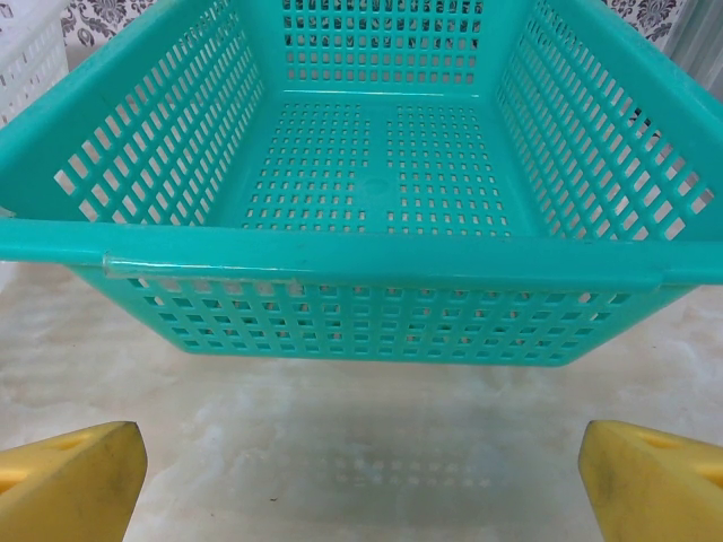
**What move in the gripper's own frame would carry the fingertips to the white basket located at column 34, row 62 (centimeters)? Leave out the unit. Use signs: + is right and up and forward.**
-21.7, 7.3, 25.7

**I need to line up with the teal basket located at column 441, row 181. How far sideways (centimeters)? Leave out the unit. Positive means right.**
5.6

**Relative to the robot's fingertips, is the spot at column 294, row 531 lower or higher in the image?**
lower

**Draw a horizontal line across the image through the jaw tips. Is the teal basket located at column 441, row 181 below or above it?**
above

